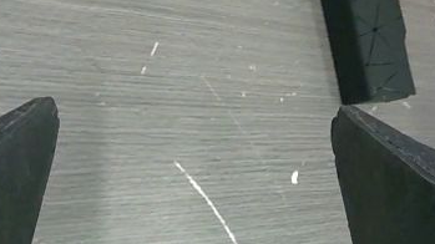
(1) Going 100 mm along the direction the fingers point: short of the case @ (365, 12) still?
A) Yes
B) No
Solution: A
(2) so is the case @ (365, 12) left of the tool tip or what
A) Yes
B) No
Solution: B
